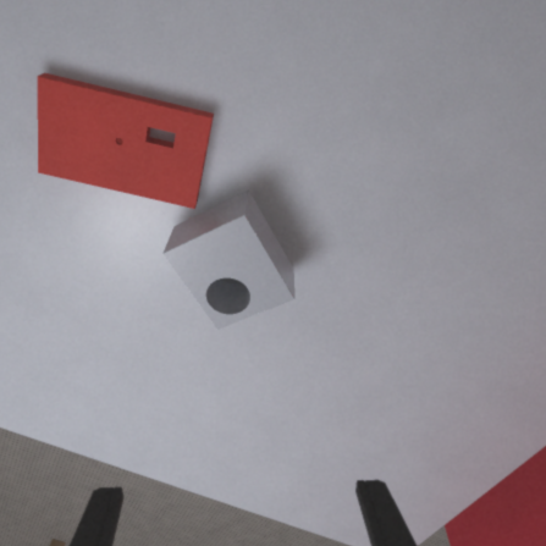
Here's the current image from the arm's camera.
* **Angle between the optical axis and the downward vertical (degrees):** 32
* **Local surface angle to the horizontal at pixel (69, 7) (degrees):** 0
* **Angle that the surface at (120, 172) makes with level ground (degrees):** 0
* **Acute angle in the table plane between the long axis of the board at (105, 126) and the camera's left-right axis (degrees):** 15
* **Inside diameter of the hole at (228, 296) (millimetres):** 36
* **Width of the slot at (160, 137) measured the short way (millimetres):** 12
